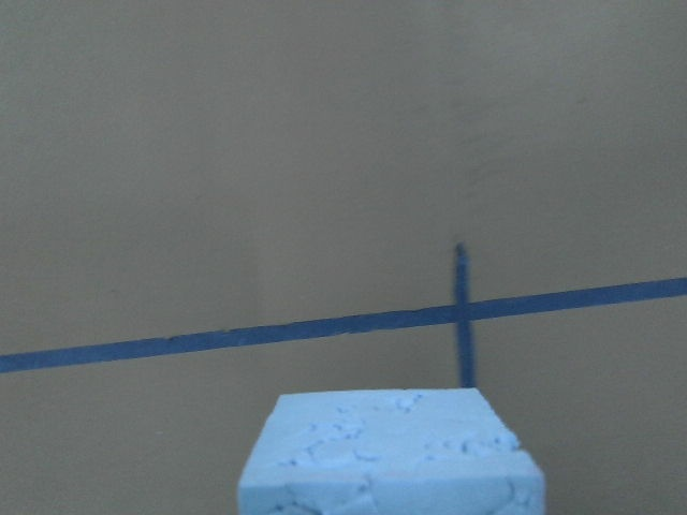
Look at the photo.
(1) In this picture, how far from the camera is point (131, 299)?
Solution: Around 279 mm.
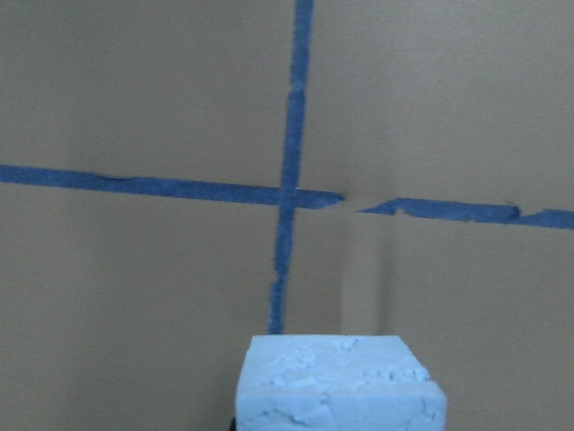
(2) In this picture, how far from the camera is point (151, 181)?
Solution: Around 233 mm.
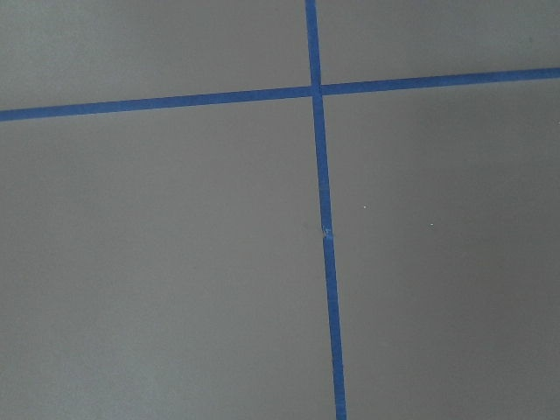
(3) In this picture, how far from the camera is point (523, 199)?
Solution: Around 384 mm.
